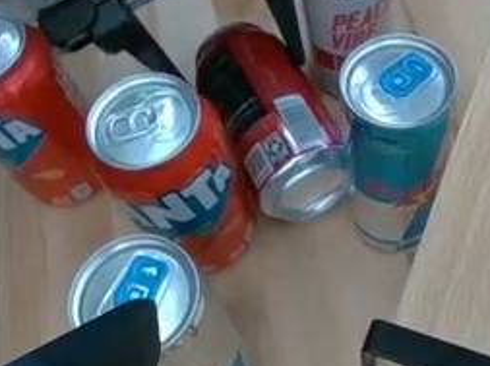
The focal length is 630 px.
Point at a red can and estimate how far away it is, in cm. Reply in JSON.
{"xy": [285, 134], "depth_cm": 35.2}
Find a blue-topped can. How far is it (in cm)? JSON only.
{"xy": [398, 74], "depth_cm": 28.1}
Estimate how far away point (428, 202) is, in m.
0.339
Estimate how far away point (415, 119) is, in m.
0.271
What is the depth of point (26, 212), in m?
0.417
